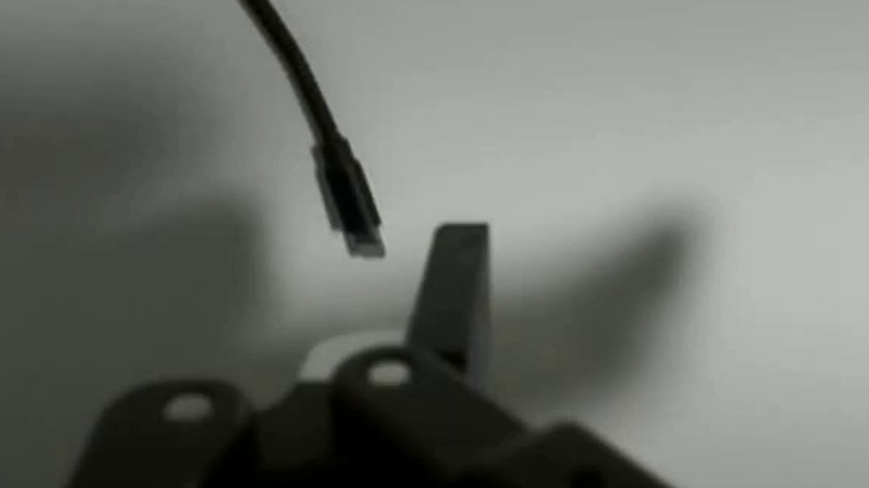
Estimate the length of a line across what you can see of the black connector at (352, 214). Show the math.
Real size ≈ 2.6 cm
Edges: (328, 140), (367, 257)
Size in pixels = √((367 - 328)² + (257 - 140)²) = 123 px
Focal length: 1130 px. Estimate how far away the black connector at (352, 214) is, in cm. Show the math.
Distance from the camera = focal length · real size / size in pixels = 1130 · 2.6 / 123 = 23.9 cm
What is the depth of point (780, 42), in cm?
23.6
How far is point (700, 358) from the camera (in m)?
0.264
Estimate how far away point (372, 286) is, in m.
0.245
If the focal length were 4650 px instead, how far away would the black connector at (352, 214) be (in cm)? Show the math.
Distance from the camera = focal length · real size / size in pixels = 4650 · 2.6 / 123 = 98.3 cm
